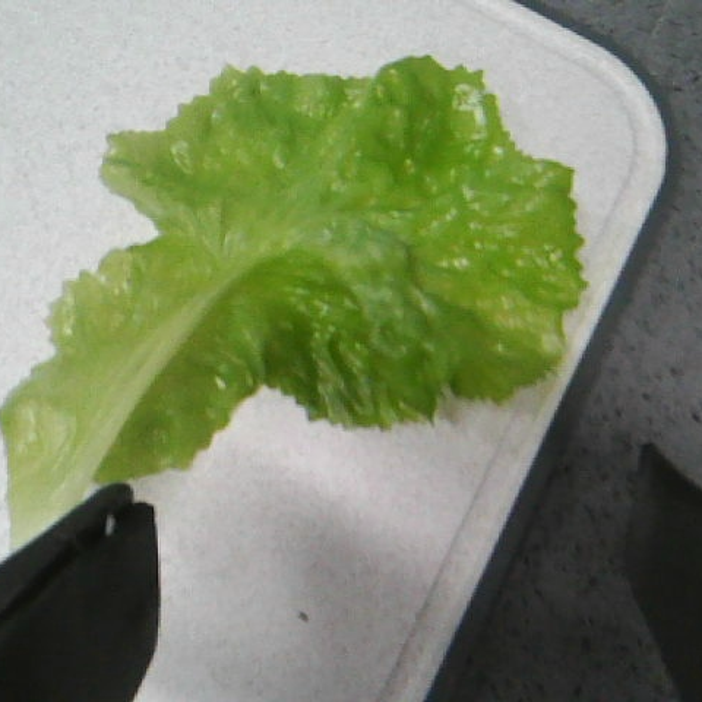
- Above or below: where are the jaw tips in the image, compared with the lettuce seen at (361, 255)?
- below
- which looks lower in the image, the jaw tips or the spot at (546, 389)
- the jaw tips
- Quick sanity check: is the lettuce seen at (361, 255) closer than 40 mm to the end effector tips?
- no
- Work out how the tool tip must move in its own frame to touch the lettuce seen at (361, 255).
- left 7 mm, up 26 mm, forward 77 mm
